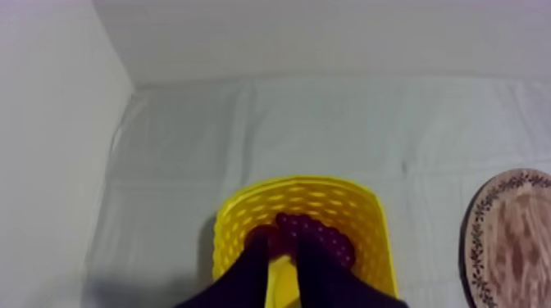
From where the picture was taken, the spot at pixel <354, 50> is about 54 centimeters away.
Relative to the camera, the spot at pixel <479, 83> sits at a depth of 54 centimeters.
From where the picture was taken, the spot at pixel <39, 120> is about 35 centimeters away.
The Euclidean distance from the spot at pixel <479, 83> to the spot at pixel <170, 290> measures 68 centimeters.
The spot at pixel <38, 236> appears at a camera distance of 33 centimeters.
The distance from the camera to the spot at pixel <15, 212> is 30 centimeters.
